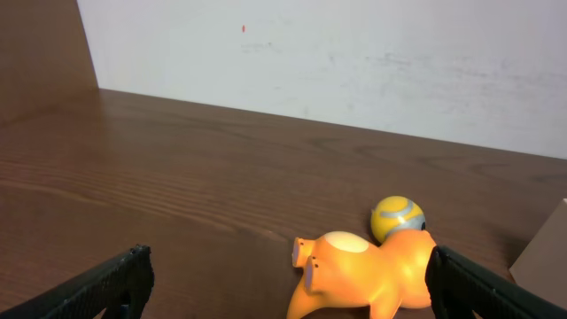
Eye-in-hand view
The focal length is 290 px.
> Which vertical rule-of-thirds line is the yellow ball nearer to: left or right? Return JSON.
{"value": "right"}
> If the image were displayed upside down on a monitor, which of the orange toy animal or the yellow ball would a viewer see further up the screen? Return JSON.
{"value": "the orange toy animal"}
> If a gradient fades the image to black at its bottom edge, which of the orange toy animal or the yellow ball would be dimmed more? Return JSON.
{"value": "the orange toy animal"}
